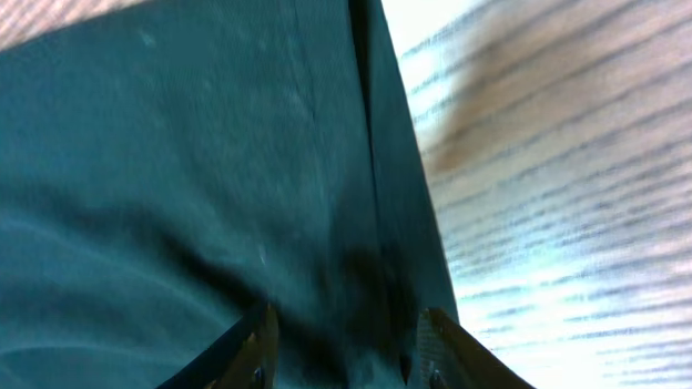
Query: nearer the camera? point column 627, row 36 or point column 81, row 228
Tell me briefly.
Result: Point column 627, row 36.
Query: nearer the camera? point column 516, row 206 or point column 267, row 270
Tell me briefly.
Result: Point column 516, row 206.
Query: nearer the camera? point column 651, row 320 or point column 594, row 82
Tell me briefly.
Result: Point column 594, row 82.
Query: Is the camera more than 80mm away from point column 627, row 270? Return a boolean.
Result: true
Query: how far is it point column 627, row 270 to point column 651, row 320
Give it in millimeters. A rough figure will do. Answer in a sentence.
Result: I'd say 22mm.
